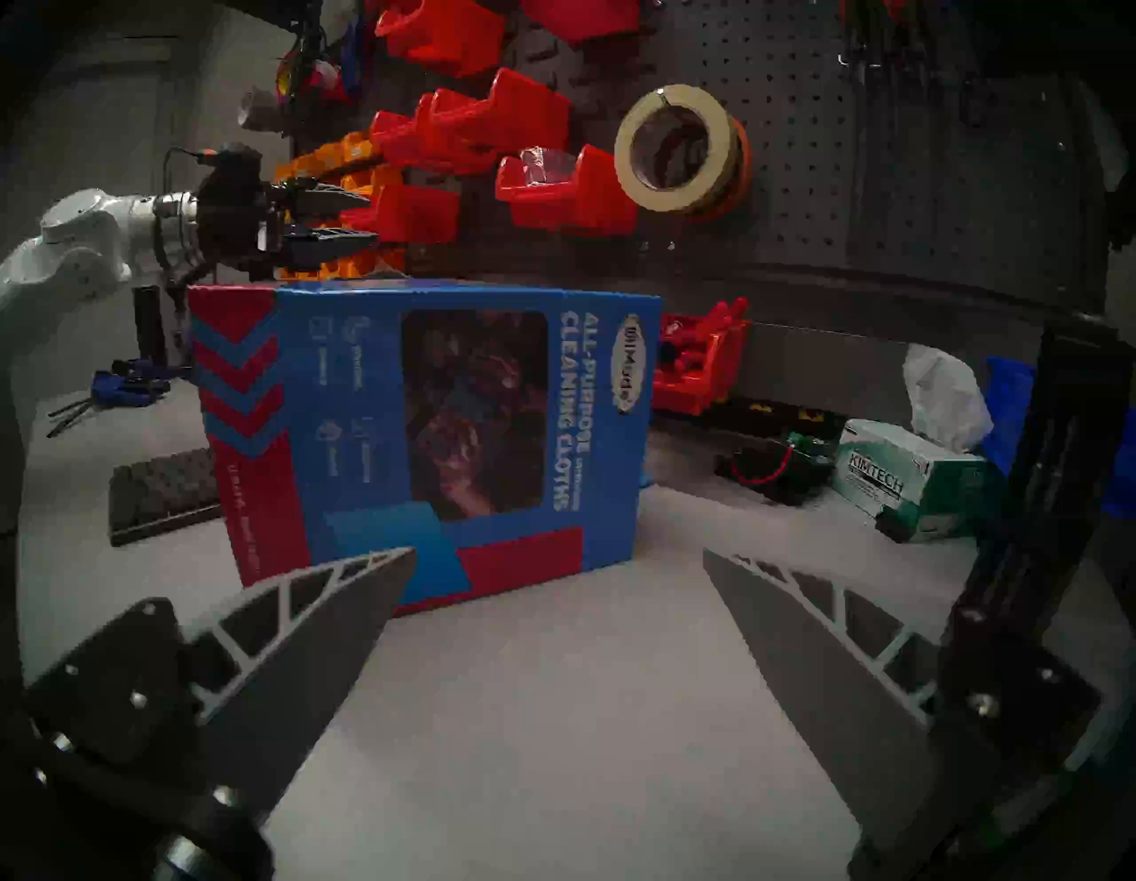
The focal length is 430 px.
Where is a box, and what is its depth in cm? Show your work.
Location: (431, 432)
Endpoints: (212, 449), (645, 440)
Apparent size = √((645 - 212)² + (449 - 440)²) = 433 px
Real size ≈ 23.3 cm
Depth = focal length · real size / apparent size = 430 · 23.3 / 433 = 23.1 cm
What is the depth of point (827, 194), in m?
0.401
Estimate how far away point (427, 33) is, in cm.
45.8
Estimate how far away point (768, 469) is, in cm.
39.7
